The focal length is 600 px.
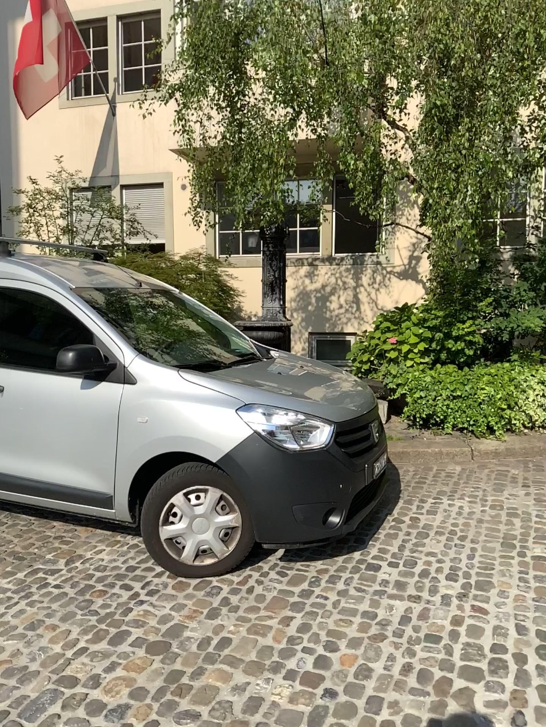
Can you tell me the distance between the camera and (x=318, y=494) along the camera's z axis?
301cm

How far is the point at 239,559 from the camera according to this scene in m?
3.20

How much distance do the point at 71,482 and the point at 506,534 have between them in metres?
2.58

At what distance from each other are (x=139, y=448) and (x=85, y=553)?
759 millimetres

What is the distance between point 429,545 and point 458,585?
462 millimetres

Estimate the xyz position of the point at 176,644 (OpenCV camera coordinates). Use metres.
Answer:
(-0.41, 1.20, 2.55)

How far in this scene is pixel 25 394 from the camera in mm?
3459

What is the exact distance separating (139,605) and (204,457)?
0.75 meters

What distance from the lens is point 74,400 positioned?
3352mm

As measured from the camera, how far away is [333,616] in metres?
2.75

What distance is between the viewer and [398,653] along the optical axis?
2.46 m

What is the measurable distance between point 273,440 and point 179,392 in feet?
1.95

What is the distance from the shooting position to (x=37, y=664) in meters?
2.42

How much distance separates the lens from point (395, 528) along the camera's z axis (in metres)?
3.69

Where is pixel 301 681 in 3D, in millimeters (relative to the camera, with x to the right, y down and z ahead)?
(104, 1219, 2297)

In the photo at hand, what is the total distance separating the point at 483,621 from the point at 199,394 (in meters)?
1.71

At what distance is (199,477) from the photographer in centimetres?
309

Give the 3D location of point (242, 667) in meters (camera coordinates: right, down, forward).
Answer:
(-0.13, 1.21, 2.40)
